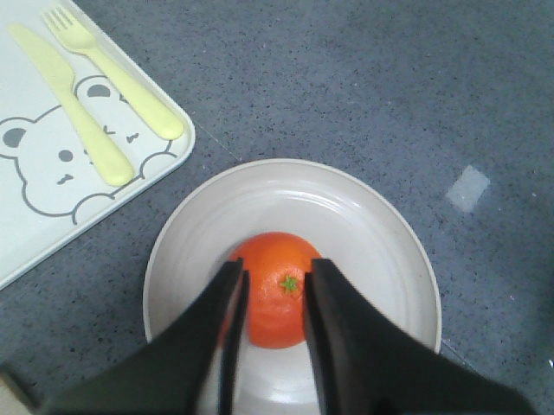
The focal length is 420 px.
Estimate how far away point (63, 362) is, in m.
0.257
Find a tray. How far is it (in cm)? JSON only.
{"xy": [54, 194], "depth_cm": 29.8}
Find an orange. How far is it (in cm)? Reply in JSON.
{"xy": [278, 258], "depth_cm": 25.1}
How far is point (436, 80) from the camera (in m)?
0.432
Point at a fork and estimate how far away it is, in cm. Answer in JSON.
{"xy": [75, 38], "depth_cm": 35.3}
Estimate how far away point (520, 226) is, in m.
0.372
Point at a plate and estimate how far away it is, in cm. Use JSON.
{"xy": [306, 199], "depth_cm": 33.3}
